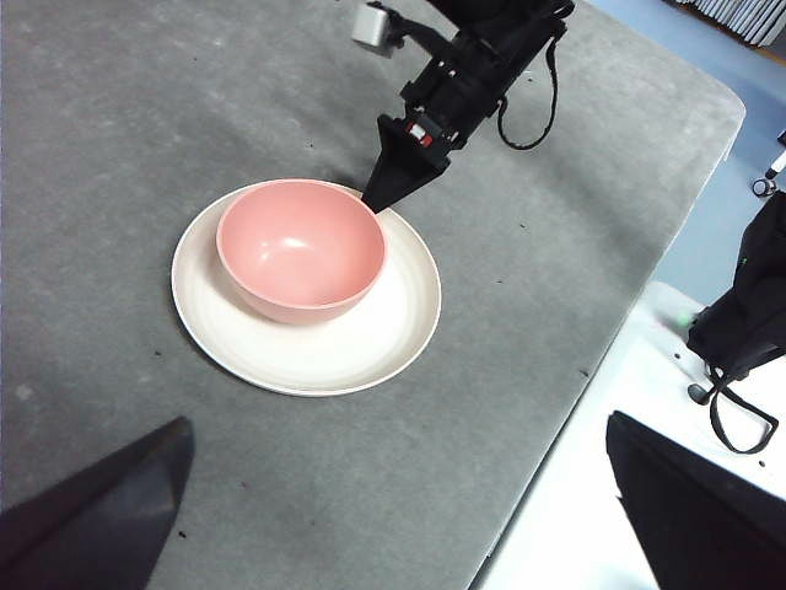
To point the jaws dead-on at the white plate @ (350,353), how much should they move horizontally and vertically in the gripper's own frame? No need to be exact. 4 centimeters left, 11 centimeters down
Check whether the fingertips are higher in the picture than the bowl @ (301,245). no
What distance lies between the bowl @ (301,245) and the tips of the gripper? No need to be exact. 35 centimeters
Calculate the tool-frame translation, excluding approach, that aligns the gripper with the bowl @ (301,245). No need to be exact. 8 centimeters left, 5 centimeters down
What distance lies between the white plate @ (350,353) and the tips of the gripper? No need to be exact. 30 centimeters
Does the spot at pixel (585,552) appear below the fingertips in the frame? yes
